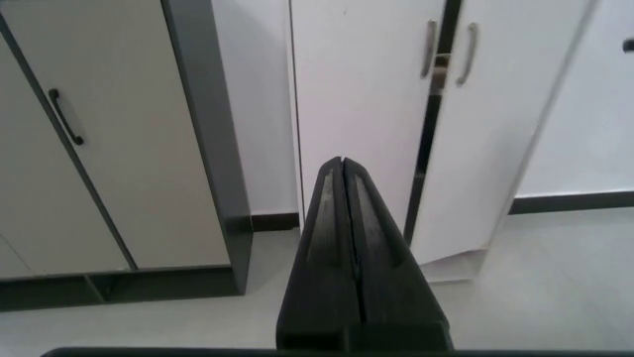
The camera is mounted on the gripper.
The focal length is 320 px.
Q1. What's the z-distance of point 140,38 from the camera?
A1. Approximately 0.473 meters.

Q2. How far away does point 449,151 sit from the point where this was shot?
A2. Approximately 0.612 meters.

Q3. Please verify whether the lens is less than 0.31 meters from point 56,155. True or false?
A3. False.

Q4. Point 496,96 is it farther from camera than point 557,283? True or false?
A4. False.

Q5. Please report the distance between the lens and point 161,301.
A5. Approximately 0.851 meters.

